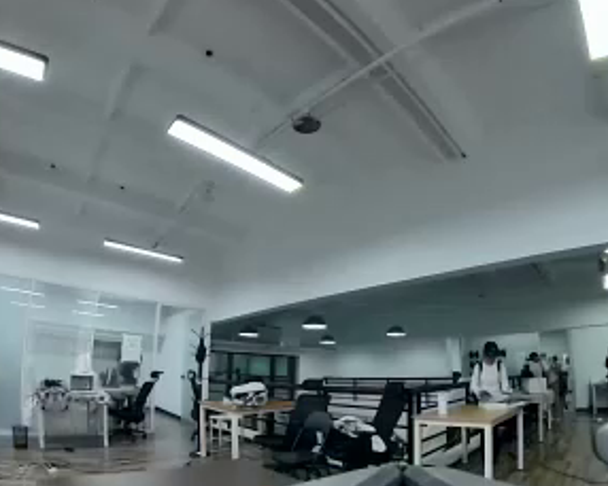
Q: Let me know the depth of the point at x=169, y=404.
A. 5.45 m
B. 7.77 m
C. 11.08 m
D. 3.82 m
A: A
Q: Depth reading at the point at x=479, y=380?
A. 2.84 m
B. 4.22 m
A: A
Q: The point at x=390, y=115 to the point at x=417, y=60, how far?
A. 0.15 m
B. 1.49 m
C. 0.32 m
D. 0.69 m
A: D
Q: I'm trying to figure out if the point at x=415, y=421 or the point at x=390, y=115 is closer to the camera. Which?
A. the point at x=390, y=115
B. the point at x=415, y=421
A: B
